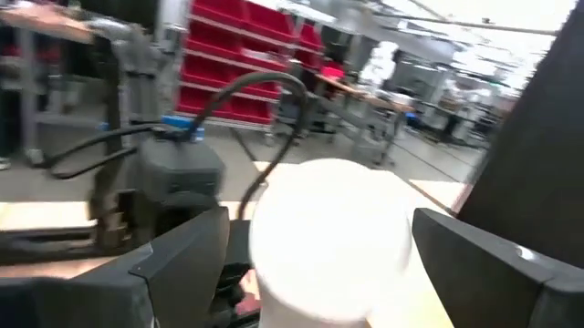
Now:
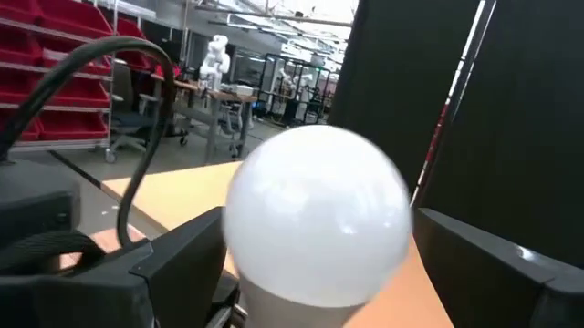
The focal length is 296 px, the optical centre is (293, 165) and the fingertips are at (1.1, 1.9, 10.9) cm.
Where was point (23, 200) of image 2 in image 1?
[189, 170]
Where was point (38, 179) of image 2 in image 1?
[203, 157]
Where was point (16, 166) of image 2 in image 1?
[196, 145]
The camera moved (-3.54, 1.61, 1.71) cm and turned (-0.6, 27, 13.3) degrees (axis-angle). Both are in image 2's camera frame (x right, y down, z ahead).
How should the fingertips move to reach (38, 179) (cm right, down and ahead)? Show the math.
Match in image 1: (203, 157)
Lens distortion: small, but the point shifts too little to triangulate reliably
Depth by eye ≈ 15.3 cm
Right of the camera ≈ -13.4 cm
Down from the camera ≈ 0.7 cm
Offset = (right, down, depth) - fingertips = (-13.4, 0.7, 15.3) - (1.1, 1.9, 10.9) = (-14.5, -1.2, 4.4) cm
Between the fingers? no
